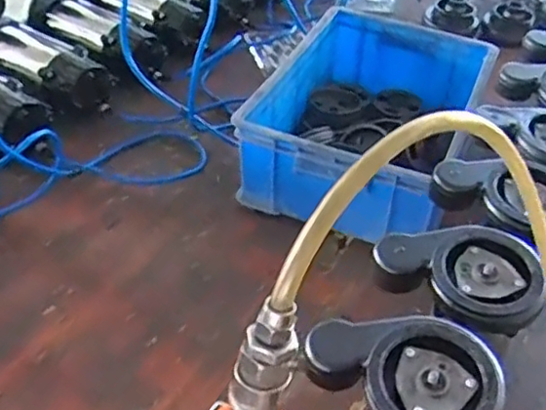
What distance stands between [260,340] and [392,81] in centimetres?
95.0

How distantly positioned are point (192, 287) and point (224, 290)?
0.128 ft

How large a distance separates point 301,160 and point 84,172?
34.1 centimetres

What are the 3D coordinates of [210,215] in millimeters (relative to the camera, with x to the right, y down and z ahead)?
(-84, 14, 892)

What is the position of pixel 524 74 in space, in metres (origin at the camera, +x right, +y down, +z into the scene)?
(0.366, -0.190, 0.901)

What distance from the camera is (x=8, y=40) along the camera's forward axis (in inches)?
44.53

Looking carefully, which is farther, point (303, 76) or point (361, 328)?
point (303, 76)

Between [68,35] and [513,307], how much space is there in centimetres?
93.9

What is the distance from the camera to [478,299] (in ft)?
1.91

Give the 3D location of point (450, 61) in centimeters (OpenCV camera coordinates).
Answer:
(30.6, -24.6, 107.7)

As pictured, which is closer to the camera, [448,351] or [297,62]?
[448,351]

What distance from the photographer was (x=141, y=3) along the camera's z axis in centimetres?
123.7

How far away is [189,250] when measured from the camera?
812 millimetres

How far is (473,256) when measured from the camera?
0.63m

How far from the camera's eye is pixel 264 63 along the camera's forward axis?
1.26 m

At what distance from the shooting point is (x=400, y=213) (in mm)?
805

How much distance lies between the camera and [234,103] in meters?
1.14

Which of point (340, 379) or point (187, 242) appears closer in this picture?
point (340, 379)

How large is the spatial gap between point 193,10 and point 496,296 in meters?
0.89

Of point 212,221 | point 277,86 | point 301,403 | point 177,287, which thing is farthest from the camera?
point 277,86

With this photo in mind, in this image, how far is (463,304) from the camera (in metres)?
0.58

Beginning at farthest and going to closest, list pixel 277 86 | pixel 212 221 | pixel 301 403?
1. pixel 277 86
2. pixel 212 221
3. pixel 301 403

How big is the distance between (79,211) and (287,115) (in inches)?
12.90
